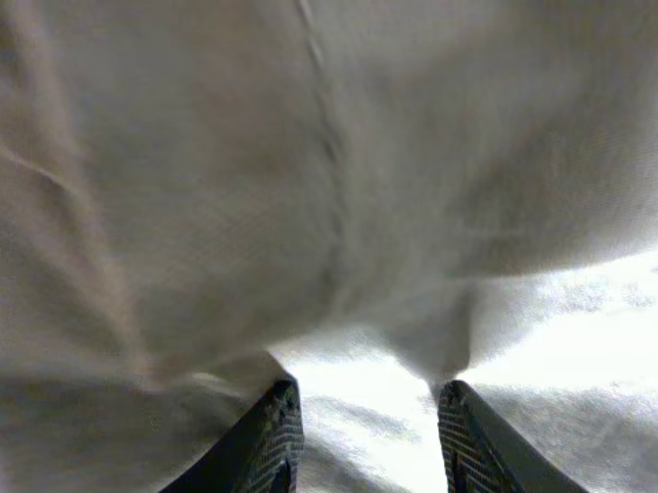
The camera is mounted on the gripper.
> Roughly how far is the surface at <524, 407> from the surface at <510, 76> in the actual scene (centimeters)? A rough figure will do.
8 cm
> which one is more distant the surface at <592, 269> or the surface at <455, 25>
the surface at <592, 269>
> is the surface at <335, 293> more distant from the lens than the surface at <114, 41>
yep
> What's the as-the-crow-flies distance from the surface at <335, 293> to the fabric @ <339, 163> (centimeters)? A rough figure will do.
3 cm
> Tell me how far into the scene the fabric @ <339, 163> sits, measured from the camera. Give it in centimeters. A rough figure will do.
8 cm
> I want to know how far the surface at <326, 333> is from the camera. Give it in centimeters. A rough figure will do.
9 cm
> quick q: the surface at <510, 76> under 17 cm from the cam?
yep
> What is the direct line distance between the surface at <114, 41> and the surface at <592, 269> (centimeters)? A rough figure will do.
10 cm
